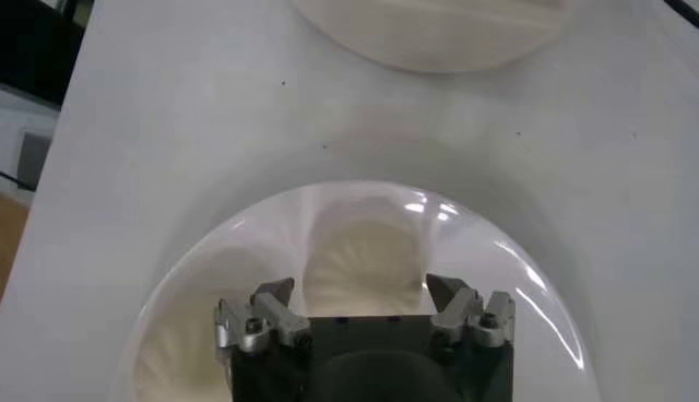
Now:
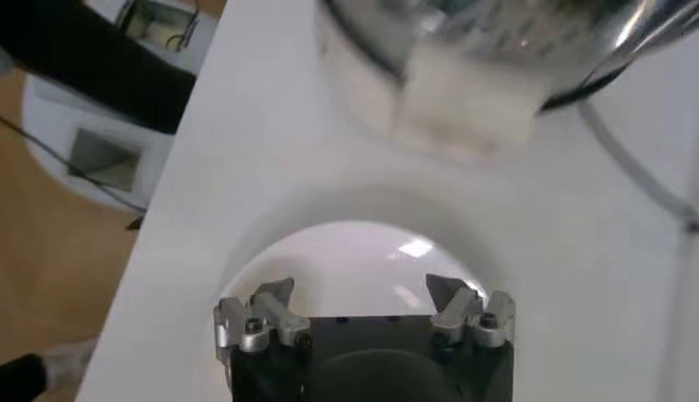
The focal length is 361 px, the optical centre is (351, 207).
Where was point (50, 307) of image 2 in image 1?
hidden
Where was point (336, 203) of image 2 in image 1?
[308, 162]
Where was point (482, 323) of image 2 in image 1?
on the gripper
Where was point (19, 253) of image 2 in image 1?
out of view
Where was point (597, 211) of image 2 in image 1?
[684, 135]
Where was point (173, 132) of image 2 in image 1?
hidden
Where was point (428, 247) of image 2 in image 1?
[448, 208]
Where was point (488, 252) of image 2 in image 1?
[534, 210]
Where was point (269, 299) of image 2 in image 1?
on the gripper
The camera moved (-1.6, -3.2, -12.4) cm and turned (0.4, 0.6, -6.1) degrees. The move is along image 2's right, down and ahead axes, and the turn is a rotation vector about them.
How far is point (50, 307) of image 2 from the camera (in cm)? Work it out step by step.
In image 1: hidden, so can't triangulate
Depth by eye ≈ 107.5 cm
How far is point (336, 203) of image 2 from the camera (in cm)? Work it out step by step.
In image 1: (308, 162)
Lens distortion: small
With the camera's turn undone = (308, 162) rotated by (-0.4, -0.6, 6.1) degrees = (309, 160)
Disparity in y = 160 − 203 = -43 px
Pixels from centre = 160 − 207 = -47 px
Depth = (focal length × move down − pixels from centre × move ahead) / disparity = (361 × (-3.2) − (-47) × (-12.4)) / (-43) = (-1155.2 − 582.8) / (-43) = -1738 / (-43) = 40.4 cm
